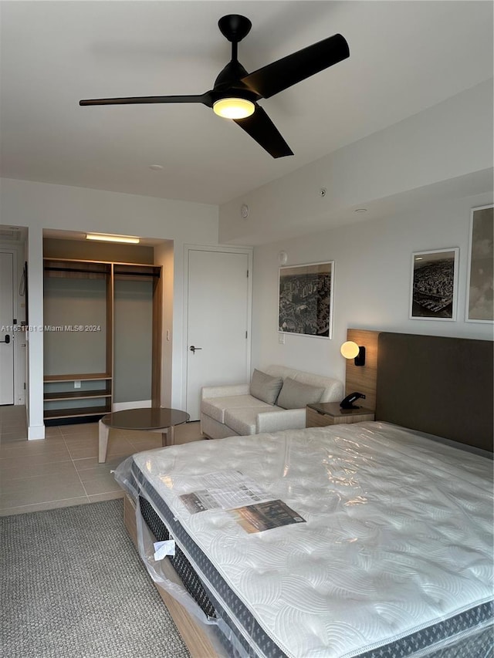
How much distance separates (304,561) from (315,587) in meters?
0.14

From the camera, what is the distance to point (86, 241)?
569 cm

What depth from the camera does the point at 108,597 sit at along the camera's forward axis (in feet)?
7.30

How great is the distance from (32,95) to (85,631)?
9.60 feet

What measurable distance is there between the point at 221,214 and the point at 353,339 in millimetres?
2498

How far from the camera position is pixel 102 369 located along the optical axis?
19.5 feet

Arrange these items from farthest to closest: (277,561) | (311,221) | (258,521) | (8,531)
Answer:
(311,221) > (8,531) > (258,521) > (277,561)

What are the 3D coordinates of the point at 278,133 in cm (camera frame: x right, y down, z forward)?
(17, -103, 232)

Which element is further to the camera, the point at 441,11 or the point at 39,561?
the point at 39,561

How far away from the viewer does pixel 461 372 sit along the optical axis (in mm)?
2852

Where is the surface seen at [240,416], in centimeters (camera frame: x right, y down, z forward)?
(-6, 83, 416)

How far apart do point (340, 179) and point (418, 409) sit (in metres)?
1.83

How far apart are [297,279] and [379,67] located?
2.67m

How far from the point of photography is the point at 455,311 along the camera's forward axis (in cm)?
300

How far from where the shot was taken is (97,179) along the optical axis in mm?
4402

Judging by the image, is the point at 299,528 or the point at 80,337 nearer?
the point at 299,528

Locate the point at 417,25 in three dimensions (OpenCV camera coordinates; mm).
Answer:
(754, -1339, 1932)

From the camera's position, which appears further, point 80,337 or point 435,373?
point 80,337

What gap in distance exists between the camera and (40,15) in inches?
75.7

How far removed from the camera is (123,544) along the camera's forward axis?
271 centimetres

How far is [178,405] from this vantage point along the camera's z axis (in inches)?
213

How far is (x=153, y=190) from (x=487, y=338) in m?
3.60

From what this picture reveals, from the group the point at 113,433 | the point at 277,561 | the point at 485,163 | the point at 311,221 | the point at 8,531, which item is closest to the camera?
the point at 277,561
